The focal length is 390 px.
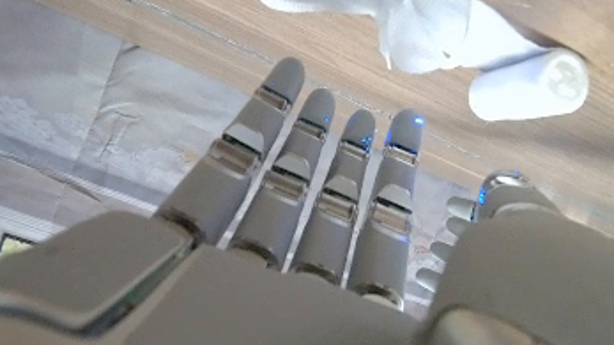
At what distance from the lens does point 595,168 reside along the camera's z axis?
0.31m

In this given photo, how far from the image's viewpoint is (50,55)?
0.57 metres

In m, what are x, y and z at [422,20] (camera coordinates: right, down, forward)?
(0.051, -0.062, 0.173)

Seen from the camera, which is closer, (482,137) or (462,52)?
(462,52)

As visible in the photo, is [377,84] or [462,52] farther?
[377,84]

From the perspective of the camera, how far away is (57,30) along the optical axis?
0.57 meters

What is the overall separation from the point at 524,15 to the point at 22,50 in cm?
62.5

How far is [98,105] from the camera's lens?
584 mm

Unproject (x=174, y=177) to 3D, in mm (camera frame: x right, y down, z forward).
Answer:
(-198, 8, 609)

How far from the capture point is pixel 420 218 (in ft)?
2.40

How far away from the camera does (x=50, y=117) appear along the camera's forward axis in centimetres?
57.0

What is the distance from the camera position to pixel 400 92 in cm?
31.2

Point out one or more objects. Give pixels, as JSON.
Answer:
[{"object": "bandage", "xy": [400, 15]}]

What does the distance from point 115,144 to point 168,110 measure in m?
0.09

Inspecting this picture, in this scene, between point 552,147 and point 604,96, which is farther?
point 552,147

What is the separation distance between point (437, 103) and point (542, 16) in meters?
0.16

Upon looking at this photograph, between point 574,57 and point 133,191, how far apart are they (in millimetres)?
573

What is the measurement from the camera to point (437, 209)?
29.14 inches
